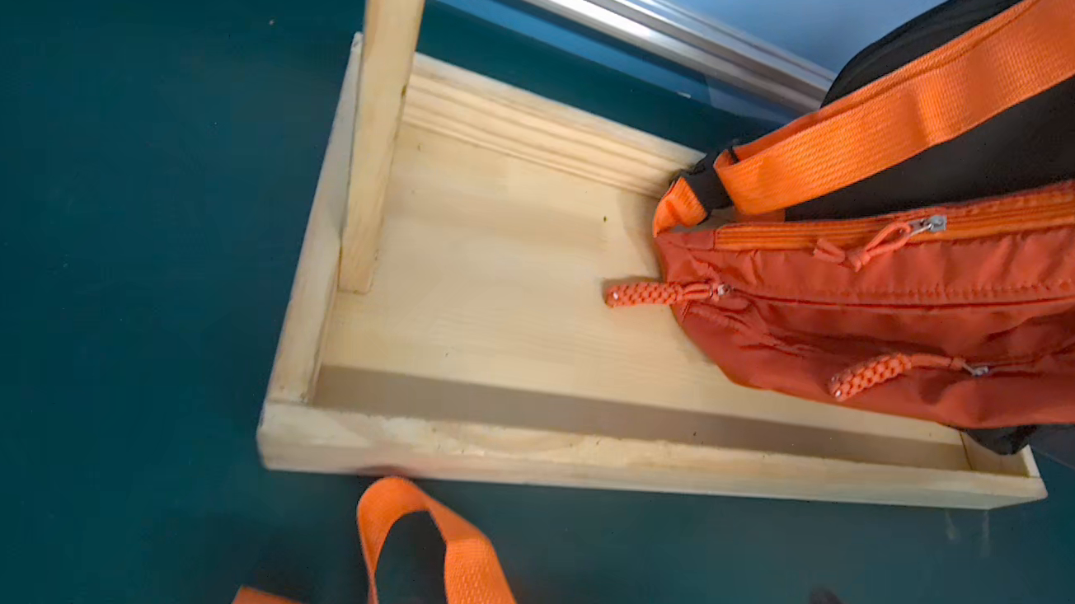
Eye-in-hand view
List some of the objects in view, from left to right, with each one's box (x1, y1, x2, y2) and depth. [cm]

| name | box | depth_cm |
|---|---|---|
| orange strap | [605, 281, 721, 308] | 37.3 |
| orange strap | [652, 177, 706, 235] | 40.2 |
| orange strap | [827, 354, 988, 401] | 31.4 |

